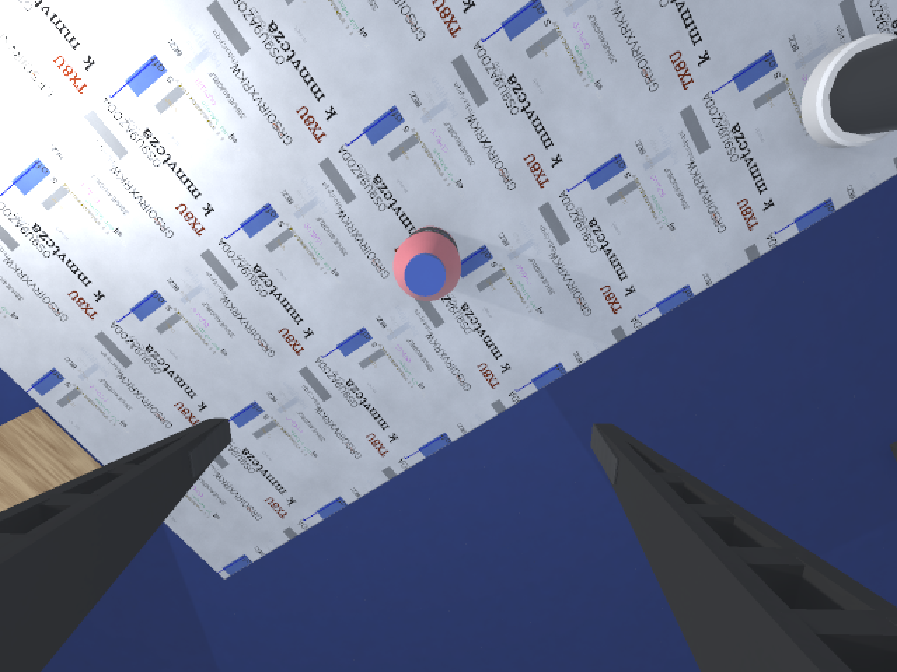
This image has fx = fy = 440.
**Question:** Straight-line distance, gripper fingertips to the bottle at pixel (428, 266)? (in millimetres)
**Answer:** approx. 227 millimetres

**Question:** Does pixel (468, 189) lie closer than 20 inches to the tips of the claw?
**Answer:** yes

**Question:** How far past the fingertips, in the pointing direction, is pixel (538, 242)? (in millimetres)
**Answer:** approx. 364 millimetres

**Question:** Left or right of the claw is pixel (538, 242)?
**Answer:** right

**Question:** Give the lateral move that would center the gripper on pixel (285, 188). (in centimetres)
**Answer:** left 15.6 centimetres

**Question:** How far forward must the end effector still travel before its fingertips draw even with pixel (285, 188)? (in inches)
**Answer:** approx. 14.0 inches

